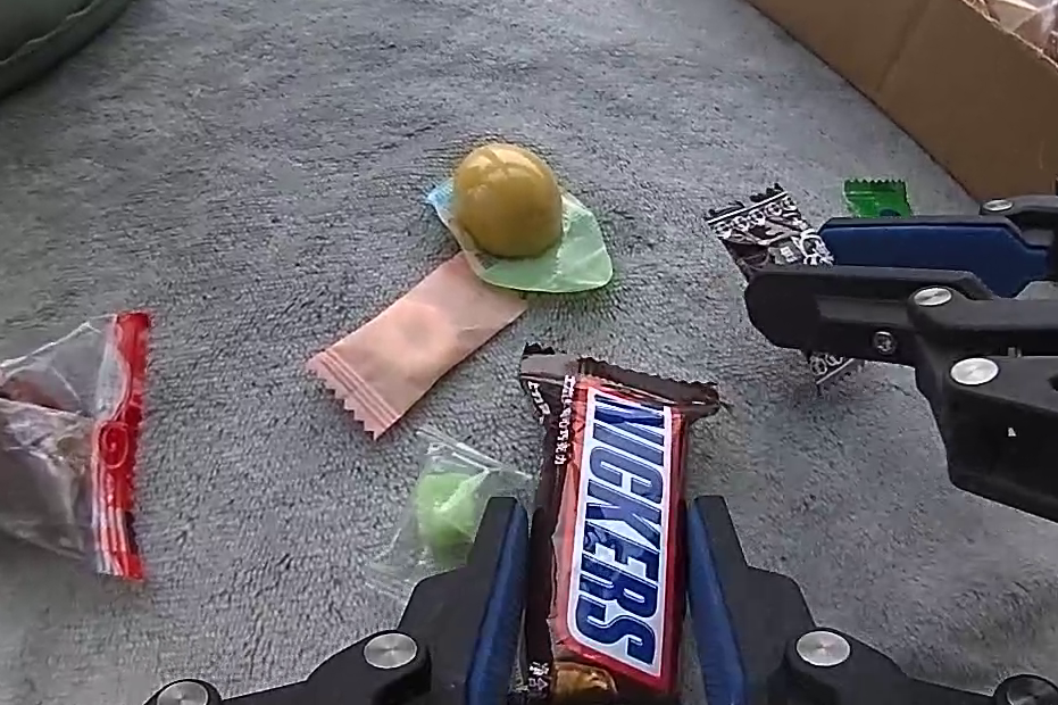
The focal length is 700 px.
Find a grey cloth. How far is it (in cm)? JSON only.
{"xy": [231, 164], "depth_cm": 16.5}
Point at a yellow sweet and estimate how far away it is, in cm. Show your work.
Location: (508, 199)
Endpoints: (507, 143), (507, 257)
Size in pixels = 257 − 143 = 114 px
Real size ≈ 2.8 cm
Distance from the camera = focal length × real size ÷ size in pixels = 700 × 2.8 ÷ 114 = 17.2 cm
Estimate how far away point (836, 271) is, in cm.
13.5
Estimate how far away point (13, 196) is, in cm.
14.2
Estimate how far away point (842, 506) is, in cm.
15.3
